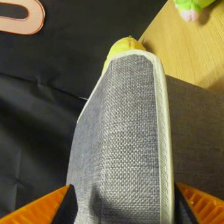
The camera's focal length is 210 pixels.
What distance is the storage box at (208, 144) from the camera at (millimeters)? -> Close to 184 mm.
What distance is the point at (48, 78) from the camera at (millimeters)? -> Close to 1112 mm.
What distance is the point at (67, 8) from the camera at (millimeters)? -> Close to 668 mm.
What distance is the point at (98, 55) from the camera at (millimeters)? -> Close to 913 mm.
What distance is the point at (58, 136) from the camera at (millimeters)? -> Close to 1024 mm.
